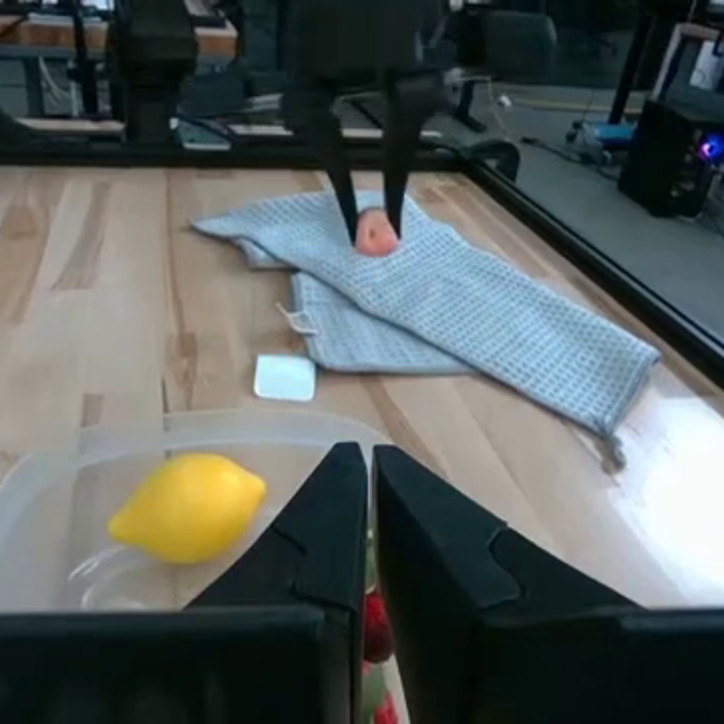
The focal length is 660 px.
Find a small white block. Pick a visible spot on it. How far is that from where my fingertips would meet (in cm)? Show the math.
Where the fingertips would meet: pixel (382, 470), depth: about 10.9 cm
Small white block: pixel (286, 373), depth: about 40.5 cm
Forward = object depth - fingertip depth = 40.5 - 10.9 = 29.6 cm
Right of the fingertips: about -3.0 cm
Down from the fingertips: about -1.0 cm
Distance = sqrt(forward^2 + right^2 + down^2) = sqrt(29.6^2 + (-3.0)^2 + (-1.0)^2) = 29.8 cm
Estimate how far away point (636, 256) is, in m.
2.97
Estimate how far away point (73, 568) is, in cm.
27.4
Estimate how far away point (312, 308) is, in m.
0.47
